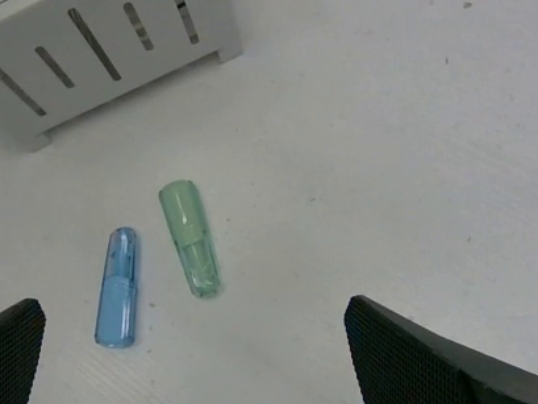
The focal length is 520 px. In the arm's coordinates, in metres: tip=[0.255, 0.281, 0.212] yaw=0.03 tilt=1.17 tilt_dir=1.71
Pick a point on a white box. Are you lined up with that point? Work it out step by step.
White box: at (101, 15)
Going straight down, the gripper lands at: (272, 347)
Gap right in the picture ≈ -0.085 m
Gap up in the picture ≈ 0.193 m
Picture right, in the arm's axes = (cos(yaw), sin(yaw)) = (cos(0.03), sin(0.03)) = (1.000, 0.030)
Picture up, in the arm's axes = (-sin(yaw), cos(yaw)) = (-0.030, 1.000)
Move = gap right × picture right + gap up × picture up = -0.085 × (1.000, 0.030) + 0.193 × (-0.030, 1.000) = (-0.091, 0.190) m
Target = tip + move = (0.255, 0.281) + (-0.091, 0.190) = (0.164, 0.471) m
Distance to move = √((-0.091)² + 0.190²) = 0.211 m
Lined up (within 0.02 m)? 0.211 ≥ 0.02, so no
